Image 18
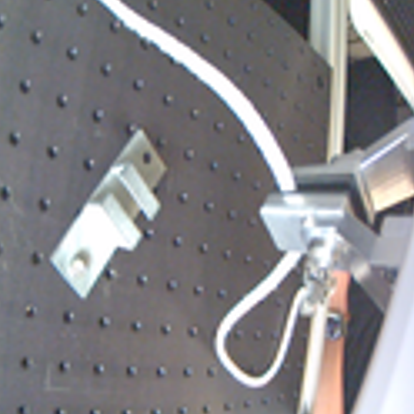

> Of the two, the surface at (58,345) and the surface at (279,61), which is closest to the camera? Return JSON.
{"result": "surface at (58,345)"}
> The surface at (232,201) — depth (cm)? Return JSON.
{"result_cm": 29}
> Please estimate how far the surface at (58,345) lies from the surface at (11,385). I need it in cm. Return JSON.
{"result_cm": 3}
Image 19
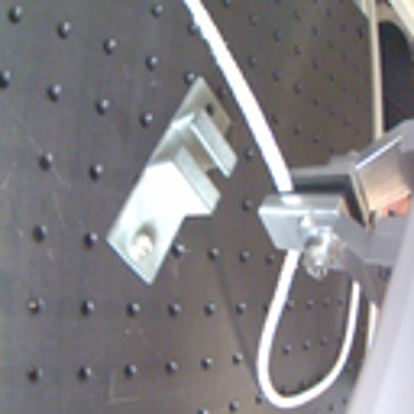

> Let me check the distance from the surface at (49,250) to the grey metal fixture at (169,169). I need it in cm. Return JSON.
{"result_cm": 6}
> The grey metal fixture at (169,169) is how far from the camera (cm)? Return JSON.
{"result_cm": 16}
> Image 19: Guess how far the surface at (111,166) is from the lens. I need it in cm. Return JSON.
{"result_cm": 16}
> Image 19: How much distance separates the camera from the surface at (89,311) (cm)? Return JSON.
{"result_cm": 15}
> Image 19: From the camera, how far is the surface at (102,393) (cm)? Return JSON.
{"result_cm": 16}
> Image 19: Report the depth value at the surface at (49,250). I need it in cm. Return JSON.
{"result_cm": 14}
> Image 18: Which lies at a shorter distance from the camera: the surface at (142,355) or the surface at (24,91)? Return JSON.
{"result": "surface at (24,91)"}
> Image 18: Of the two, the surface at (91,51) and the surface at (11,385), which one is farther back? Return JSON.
{"result": "surface at (91,51)"}
